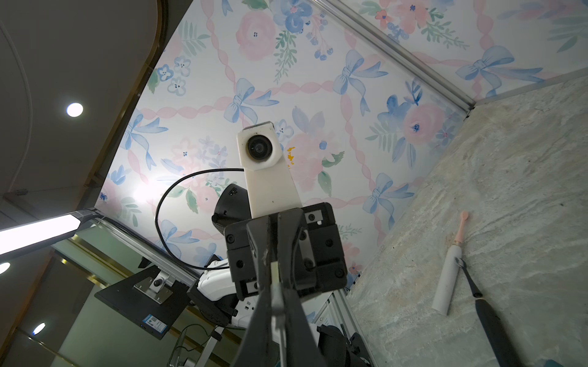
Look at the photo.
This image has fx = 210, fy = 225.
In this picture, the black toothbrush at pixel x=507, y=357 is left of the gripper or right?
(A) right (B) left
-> A
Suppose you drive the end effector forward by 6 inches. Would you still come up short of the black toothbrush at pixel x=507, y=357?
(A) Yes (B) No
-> B
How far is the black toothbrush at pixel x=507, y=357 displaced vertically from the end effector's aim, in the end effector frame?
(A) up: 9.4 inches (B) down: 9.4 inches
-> B
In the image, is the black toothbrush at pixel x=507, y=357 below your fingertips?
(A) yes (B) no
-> A
